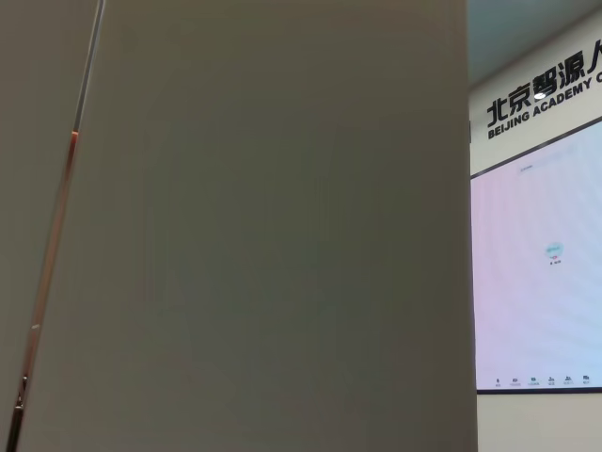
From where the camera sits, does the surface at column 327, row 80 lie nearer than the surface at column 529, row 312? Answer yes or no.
Yes.

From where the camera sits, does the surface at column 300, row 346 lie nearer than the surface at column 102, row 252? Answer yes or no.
No.

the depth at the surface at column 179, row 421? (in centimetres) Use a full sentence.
The depth of the surface at column 179, row 421 is 41.4 centimetres.

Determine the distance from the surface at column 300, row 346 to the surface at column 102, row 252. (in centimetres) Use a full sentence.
distance from the surface at column 300, row 346 to the surface at column 102, row 252 is roughly 17.7 centimetres

